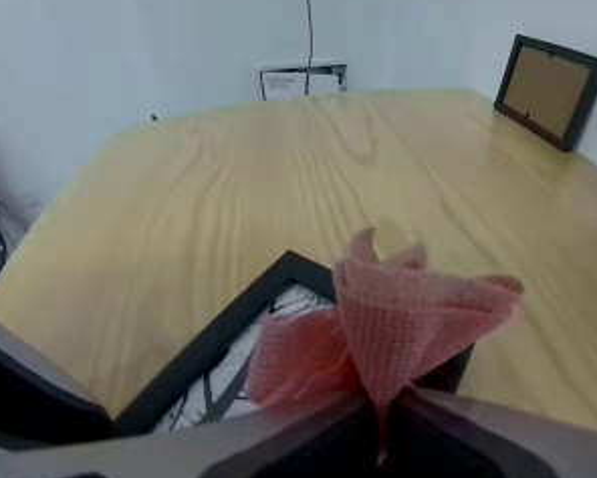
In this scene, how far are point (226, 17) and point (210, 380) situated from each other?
1047mm

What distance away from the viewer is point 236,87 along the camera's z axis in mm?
990

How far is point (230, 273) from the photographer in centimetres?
19.4

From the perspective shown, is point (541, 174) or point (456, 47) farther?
point (456, 47)

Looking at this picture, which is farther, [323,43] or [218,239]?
[323,43]

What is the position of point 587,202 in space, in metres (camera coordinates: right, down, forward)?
(0.243, -0.032, 0.183)

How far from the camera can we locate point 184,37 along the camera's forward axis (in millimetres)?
879

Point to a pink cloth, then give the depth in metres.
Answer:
(390,303), 0.089 metres

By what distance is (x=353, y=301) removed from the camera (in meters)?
0.093

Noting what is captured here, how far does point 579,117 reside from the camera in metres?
0.221

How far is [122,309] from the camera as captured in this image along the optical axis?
0.610ft

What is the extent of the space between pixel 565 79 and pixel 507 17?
0.513 ft

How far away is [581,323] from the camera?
116 millimetres

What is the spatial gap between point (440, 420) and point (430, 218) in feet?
0.518

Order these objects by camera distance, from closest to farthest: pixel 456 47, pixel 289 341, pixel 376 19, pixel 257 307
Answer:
pixel 289 341 → pixel 257 307 → pixel 456 47 → pixel 376 19

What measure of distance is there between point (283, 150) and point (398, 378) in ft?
0.892

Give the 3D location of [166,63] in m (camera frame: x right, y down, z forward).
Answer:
(-0.457, -0.565, 0.931)

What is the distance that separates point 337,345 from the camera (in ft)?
0.346
